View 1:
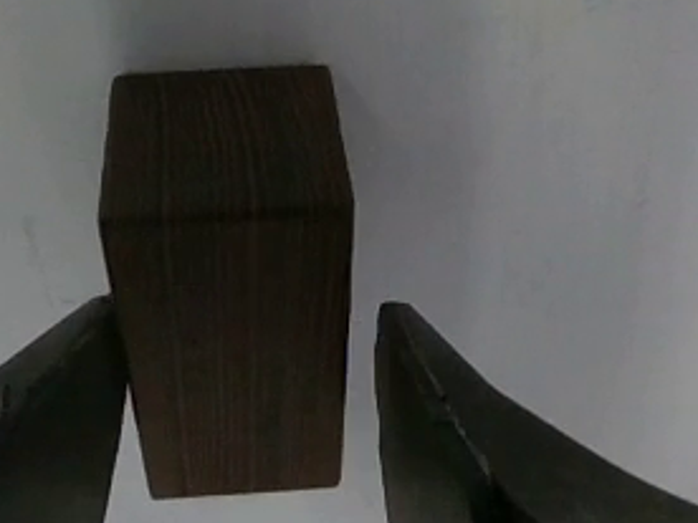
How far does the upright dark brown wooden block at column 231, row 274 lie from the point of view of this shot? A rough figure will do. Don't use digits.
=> Five inches
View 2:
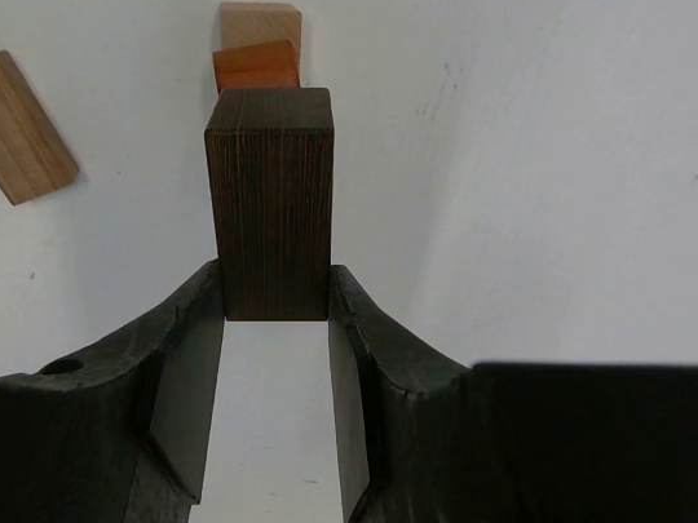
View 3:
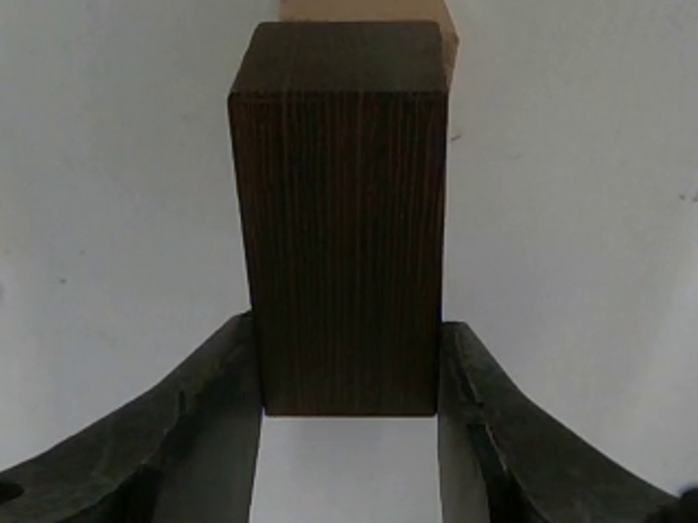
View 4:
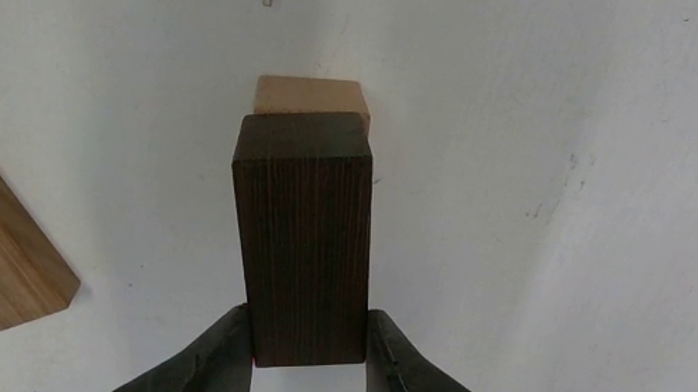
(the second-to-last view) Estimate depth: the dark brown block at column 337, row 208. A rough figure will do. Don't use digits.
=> Five inches
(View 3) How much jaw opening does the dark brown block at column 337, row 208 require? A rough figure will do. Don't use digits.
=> One inch
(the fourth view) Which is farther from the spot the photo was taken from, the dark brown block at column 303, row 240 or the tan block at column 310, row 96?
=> The tan block
